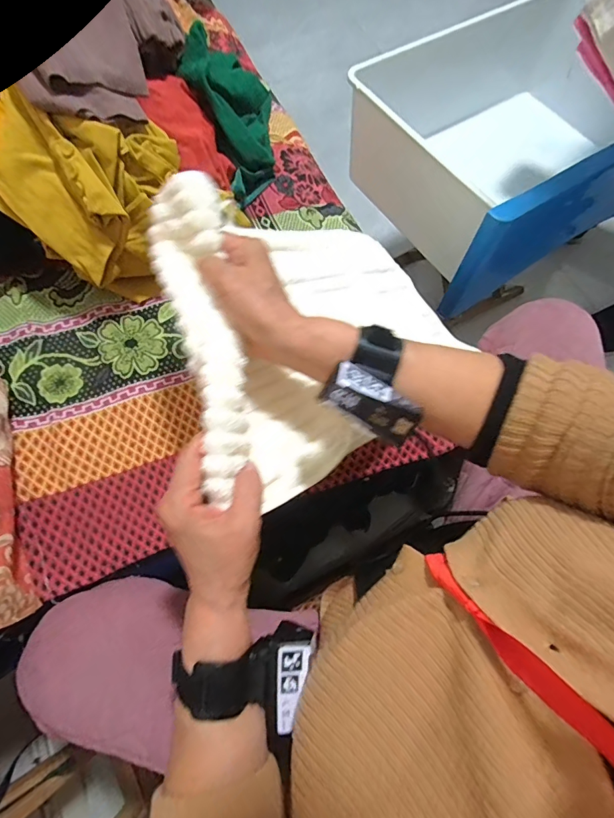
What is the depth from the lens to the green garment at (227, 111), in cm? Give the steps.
Edges: (195, 21), (270, 183)
Physical size parallel to the image plane: about 24.5 cm
Size in the image = sqrt((270 - 195)^2 + (183 - 21)^2) = 179 px
Focal length: about 420 px
Distance from the camera = focal length * physical size / size in the image = 420 * 24.5 / 179 = 57.5 cm
